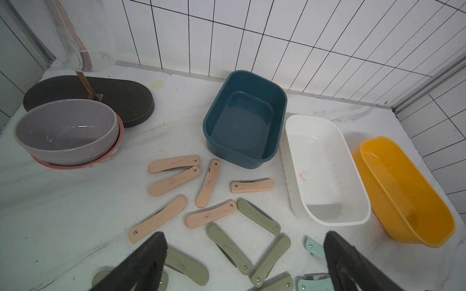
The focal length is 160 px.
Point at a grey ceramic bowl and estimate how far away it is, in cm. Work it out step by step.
Position in the image: (65, 131)
Opposite edges: (64, 99), (73, 168)
Size in the image = sqrt((73 - 64)**2 + (168 - 99)**2) = 70 px
True size ~ 11.1 cm
Distance = focal length * true size / size in the image = 160 * 11.1 / 70 = 25.4 cm
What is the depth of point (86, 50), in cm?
18.9
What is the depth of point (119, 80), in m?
0.375
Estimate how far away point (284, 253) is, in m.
0.306
